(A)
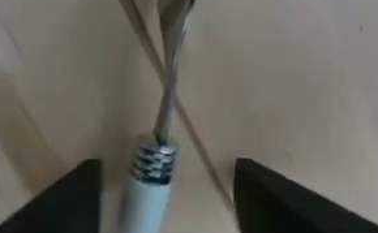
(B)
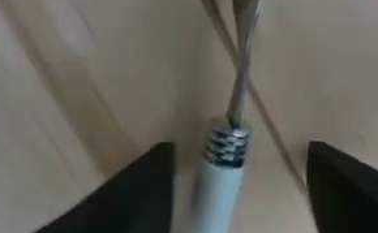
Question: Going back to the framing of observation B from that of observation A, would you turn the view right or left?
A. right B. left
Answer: B. left

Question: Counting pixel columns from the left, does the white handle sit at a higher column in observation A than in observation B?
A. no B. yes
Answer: A. no

